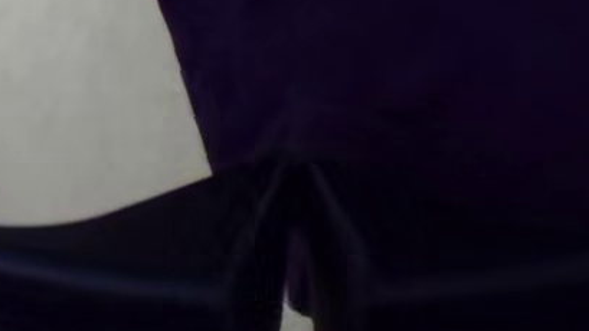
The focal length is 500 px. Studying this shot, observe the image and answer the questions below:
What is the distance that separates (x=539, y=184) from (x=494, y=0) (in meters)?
0.05

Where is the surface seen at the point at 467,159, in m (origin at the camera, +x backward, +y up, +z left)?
(-0.121, 0.000, -0.044)

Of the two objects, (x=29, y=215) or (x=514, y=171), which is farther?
(x=29, y=215)

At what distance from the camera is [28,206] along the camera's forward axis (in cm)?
21.5

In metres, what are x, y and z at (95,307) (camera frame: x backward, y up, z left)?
(-0.042, -0.014, 0.018)

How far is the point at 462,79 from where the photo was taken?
0.12 m

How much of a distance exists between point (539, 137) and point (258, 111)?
7.7cm

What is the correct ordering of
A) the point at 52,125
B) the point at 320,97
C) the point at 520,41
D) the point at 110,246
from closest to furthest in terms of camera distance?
1. the point at 110,246
2. the point at 520,41
3. the point at 320,97
4. the point at 52,125

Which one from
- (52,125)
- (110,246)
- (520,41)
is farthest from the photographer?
(52,125)

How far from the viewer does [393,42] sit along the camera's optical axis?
123 millimetres

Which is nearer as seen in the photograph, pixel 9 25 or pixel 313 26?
pixel 313 26

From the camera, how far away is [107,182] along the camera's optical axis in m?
0.19

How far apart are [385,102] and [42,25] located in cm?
16.1

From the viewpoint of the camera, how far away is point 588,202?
111mm

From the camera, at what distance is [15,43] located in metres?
0.21

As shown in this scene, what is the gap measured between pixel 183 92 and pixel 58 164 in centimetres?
7.9

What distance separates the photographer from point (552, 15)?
0.11m

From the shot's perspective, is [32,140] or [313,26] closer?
[313,26]

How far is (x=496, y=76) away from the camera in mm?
114

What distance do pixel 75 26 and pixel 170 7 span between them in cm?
6.0

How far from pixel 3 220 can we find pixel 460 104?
0.745ft

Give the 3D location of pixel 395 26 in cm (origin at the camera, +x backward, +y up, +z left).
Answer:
(-12.2, 3.5, -2.6)

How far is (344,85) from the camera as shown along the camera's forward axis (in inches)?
5.06
